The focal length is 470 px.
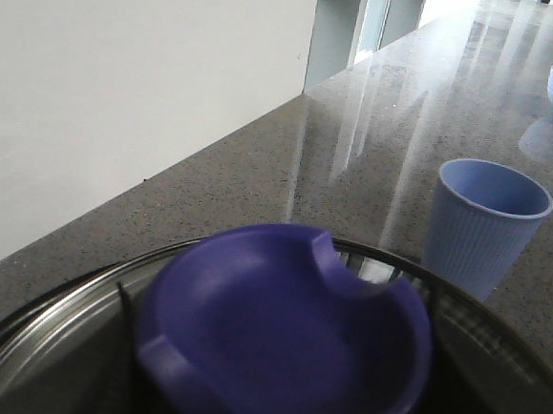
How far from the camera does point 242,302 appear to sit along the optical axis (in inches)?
4.59

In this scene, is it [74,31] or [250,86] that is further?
[250,86]

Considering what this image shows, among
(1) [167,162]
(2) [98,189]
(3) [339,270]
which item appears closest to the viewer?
(3) [339,270]

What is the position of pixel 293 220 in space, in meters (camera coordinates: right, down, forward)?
(0.017, 0.014, 0.471)

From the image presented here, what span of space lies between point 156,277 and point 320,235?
0.141 ft

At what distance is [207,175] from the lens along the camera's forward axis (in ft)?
1.71

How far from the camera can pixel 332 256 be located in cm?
12.2

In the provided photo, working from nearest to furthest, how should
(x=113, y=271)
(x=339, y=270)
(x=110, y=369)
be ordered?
(x=110, y=369), (x=339, y=270), (x=113, y=271)

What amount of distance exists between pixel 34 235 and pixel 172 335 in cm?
35.3

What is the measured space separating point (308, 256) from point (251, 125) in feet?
1.75

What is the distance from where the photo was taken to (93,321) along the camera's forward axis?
0.304 feet

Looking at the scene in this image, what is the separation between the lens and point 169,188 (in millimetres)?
489

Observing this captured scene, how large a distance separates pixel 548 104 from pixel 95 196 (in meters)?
0.79

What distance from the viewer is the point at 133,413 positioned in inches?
4.13

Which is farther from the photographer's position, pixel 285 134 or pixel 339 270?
pixel 285 134

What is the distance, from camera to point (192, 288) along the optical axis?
0.11 m

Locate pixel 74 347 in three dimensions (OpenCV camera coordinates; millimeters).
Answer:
(-35, 24, 84)

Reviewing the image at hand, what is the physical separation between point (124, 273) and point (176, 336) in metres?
0.09

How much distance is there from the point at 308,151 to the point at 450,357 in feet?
1.69

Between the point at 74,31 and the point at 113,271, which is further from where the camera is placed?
the point at 74,31

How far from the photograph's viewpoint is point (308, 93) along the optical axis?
76.4 cm

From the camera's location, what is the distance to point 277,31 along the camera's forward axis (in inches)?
23.87

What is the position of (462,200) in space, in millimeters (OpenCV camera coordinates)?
(133, -5, 336)
